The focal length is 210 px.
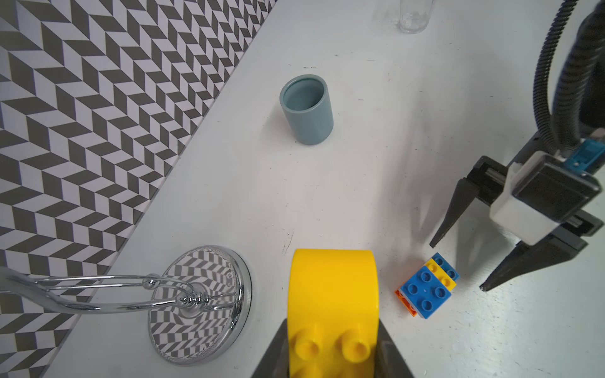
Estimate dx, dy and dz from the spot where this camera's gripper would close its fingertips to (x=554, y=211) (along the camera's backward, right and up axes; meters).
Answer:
(-0.037, 0.147, 0.045)

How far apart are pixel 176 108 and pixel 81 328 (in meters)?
0.377

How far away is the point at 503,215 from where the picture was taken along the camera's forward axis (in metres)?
0.155

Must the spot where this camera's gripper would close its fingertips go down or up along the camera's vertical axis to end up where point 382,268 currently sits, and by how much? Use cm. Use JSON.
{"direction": "down", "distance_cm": 3.1}

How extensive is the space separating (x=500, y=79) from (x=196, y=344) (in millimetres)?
575

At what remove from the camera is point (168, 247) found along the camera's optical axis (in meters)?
0.349

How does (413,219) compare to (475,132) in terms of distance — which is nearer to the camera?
(413,219)

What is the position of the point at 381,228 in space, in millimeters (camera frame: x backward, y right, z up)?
(-292, 87, -35)

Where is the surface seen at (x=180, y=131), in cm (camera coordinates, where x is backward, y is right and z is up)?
(-43.4, -28.2, 13.3)

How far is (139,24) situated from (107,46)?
0.206ft

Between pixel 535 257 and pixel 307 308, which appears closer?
pixel 307 308

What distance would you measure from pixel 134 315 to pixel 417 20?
2.250 feet

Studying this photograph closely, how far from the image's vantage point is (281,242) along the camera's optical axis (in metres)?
0.313

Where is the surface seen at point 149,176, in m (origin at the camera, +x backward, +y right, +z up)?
(-0.395, -0.315, 0.042)

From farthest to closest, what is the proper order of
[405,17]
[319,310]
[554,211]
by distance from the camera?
[405,17] → [554,211] → [319,310]

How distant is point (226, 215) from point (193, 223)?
6.2cm

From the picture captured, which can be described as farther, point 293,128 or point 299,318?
point 293,128

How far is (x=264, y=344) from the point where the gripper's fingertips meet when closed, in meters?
0.225

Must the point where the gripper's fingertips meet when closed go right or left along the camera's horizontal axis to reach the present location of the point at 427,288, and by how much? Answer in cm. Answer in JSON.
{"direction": "right", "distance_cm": 10.9}

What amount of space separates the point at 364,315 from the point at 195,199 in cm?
38.5

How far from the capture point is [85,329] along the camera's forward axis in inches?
12.92

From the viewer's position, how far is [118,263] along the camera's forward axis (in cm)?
36.0

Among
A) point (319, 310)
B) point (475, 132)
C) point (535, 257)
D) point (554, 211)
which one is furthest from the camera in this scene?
point (475, 132)

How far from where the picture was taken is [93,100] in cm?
30.5

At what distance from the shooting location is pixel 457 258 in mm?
261

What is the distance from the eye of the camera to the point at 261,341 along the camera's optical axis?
10.72 inches

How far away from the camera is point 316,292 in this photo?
75 mm
